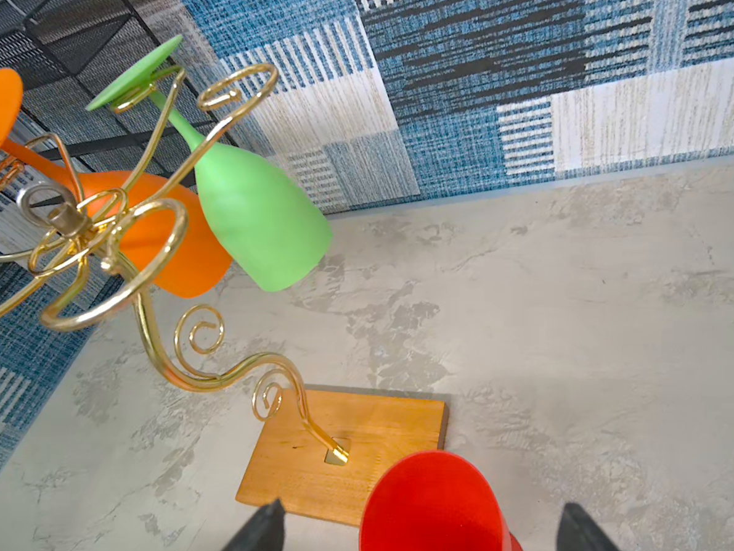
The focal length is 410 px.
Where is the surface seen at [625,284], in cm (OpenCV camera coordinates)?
(29.0, 0.9, 43.2)

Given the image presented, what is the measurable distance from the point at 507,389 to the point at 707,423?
6.95 inches

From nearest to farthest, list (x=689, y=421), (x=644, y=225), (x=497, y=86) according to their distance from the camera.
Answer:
(x=689, y=421) → (x=644, y=225) → (x=497, y=86)

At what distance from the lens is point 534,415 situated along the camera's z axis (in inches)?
15.36

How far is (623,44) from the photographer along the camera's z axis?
455 mm

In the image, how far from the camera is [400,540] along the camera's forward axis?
10.40 inches

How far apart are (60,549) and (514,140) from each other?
75.3cm

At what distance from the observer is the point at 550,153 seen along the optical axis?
57.3 cm

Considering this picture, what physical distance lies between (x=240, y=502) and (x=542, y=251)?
0.436 metres

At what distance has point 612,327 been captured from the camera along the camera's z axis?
40.9 centimetres

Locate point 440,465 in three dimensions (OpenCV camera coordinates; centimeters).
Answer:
(4.7, 11.1, 25.1)

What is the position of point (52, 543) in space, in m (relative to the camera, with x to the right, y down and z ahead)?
(-0.377, 0.306, 0.545)

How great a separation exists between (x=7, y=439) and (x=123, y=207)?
29.27 inches

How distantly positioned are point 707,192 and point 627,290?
0.168m

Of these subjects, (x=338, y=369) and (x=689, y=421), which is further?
(x=338, y=369)

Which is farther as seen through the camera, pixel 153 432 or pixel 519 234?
pixel 153 432

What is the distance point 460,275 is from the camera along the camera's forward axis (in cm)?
53.4

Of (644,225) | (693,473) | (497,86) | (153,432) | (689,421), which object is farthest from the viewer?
(153,432)

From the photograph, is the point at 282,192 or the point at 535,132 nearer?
the point at 282,192

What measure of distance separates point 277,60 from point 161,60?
33.5 centimetres

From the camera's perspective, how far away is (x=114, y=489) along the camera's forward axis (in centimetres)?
55.5

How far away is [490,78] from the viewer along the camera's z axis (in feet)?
1.731

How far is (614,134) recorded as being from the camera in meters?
0.528
